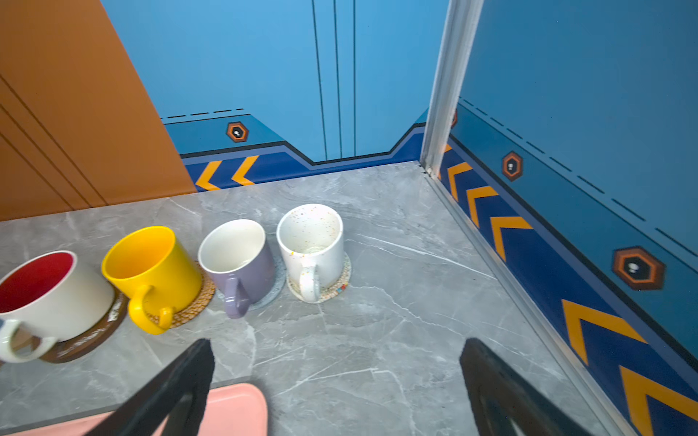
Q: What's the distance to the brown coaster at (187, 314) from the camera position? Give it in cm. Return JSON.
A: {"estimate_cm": 35.8}
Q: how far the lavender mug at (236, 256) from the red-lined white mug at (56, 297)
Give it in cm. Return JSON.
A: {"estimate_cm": 20.2}
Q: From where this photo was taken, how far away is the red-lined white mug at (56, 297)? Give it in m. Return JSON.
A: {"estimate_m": 0.294}
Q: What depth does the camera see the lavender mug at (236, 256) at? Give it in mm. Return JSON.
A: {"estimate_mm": 389}
